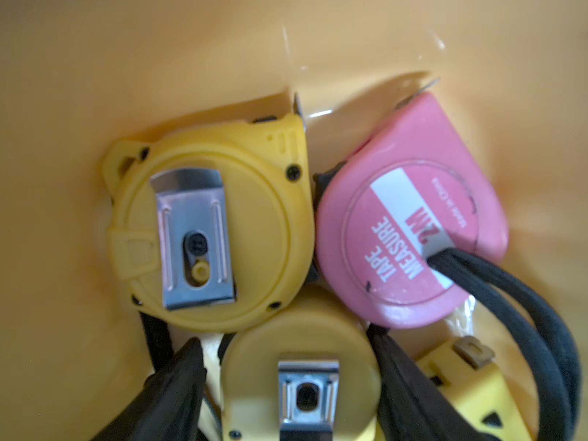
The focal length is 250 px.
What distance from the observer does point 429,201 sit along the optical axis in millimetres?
76

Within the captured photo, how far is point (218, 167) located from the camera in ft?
0.218

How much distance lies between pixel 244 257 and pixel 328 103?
57 mm

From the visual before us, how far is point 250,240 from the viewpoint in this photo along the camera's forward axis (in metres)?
0.070

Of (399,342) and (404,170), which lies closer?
(404,170)

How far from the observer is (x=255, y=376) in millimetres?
81

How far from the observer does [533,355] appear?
0.069 m

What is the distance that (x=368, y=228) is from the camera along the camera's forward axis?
0.254 ft

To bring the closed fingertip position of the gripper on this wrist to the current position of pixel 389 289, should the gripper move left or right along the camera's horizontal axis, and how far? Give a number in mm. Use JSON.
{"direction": "right", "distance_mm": 34}

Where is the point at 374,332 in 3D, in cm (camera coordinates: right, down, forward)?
(3.0, 3.9, 9.4)

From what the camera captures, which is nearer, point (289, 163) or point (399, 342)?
point (289, 163)

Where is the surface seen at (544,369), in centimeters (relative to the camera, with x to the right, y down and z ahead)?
(6.5, 3.6, 6.8)

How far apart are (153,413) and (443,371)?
0.094 meters

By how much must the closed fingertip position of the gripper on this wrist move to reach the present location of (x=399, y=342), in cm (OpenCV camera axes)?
(4.6, -0.2, 0.6)

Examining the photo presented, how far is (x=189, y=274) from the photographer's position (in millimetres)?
68

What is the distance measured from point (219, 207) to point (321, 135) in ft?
0.147

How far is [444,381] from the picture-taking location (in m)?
0.090

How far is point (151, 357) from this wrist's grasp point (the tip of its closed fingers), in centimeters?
5.5

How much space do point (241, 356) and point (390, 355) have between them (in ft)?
0.159

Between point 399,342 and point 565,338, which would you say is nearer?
point 565,338

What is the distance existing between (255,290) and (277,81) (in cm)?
6.5

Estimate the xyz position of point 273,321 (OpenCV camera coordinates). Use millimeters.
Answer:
(-6, 29, 78)

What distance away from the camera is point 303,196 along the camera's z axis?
2.80 inches

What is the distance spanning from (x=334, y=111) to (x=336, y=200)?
1.23 inches
